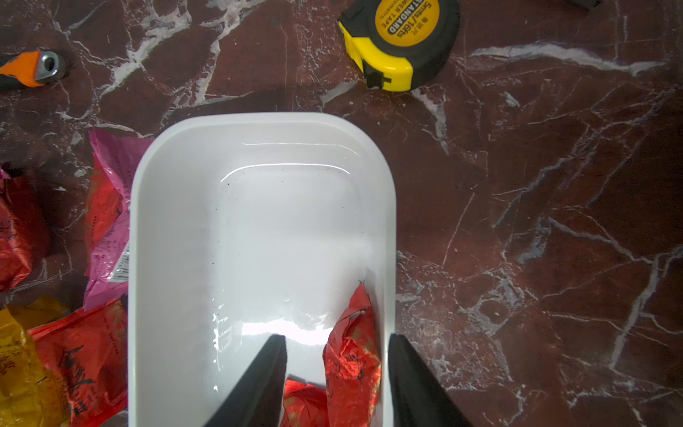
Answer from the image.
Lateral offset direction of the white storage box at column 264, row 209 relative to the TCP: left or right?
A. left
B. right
A. left
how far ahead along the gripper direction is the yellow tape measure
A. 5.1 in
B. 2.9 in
A. 5.1 in
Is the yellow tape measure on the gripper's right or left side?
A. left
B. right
B. right
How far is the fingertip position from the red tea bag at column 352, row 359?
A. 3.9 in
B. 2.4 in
B. 2.4 in
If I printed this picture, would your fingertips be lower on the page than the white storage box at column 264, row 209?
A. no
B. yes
B. yes
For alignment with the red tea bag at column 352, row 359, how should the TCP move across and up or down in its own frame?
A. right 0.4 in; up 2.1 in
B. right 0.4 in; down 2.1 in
B. right 0.4 in; down 2.1 in
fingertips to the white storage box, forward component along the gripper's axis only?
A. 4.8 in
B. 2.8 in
A. 4.8 in
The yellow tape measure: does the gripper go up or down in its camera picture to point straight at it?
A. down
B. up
B. up
